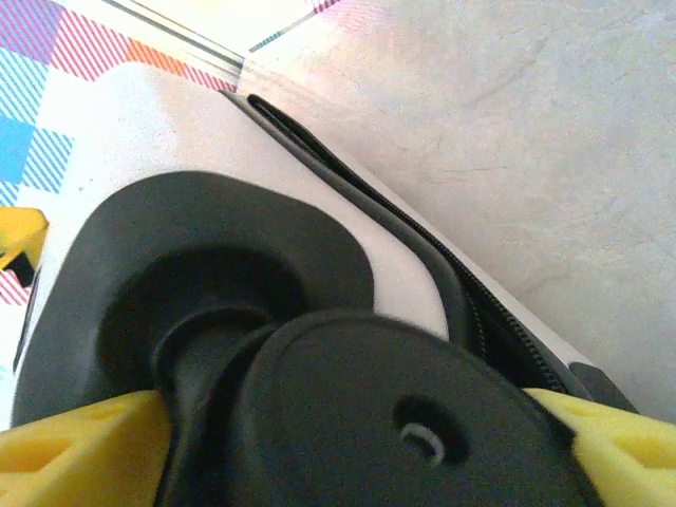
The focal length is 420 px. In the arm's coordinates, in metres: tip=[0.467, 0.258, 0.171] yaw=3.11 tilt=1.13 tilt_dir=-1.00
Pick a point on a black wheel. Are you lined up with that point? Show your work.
Black wheel: pixel (412, 423)
Going straight down, the gripper lands at: (607, 414)
Gap right in the picture ≈ 0.028 m (measured parallel to the ground, though from here the point appears left of the landing spot)
Gap up in the picture ≈ -0.002 m
Picture right, in the arm's axes = (cos(yaw), sin(yaw)) = (cos(3.11), sin(3.11)) = (-1.000, 0.032)
Picture up, in the arm's axes = (-sin(yaw), cos(yaw)) = (-0.032, -1.000)
Move = gap right × picture right + gap up × picture up = 0.028 × (-1.000, 0.032) + (-0.002) × (-0.032, -1.000) = (-0.028, 0.003) m
New position = tip + move = (0.467, 0.258) + (-0.028, 0.003) = (0.439, 0.261) m
Length of the move = √((-0.028)² + 0.003²) = 0.028 m
Lined up (within 0.02 m)? 0.028 ≥ 0.02, so no
